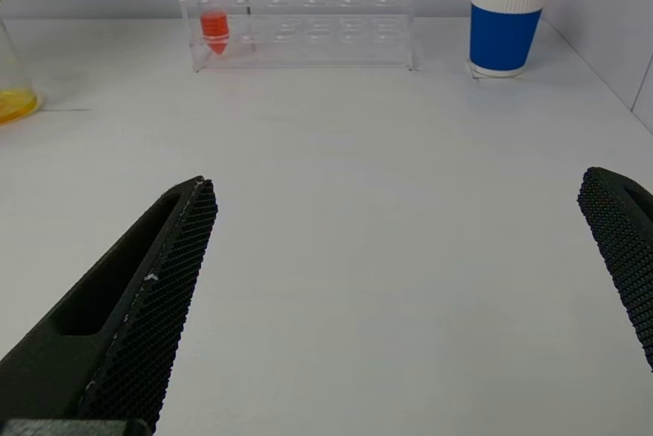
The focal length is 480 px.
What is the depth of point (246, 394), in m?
0.230
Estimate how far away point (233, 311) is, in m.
0.269
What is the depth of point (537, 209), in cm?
33.7
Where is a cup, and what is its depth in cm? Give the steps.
Position in the image: (507, 7)
Edge pixels: (471, 21), (537, 23)
Apparent span = √((537 − 471)² + (23 − 21)²) = 66 px
Actual span ≈ 6.3 cm
Distance from the camera = focal length × actual span / apparent span = 480 × 6.3 / 66 = 45.8 cm
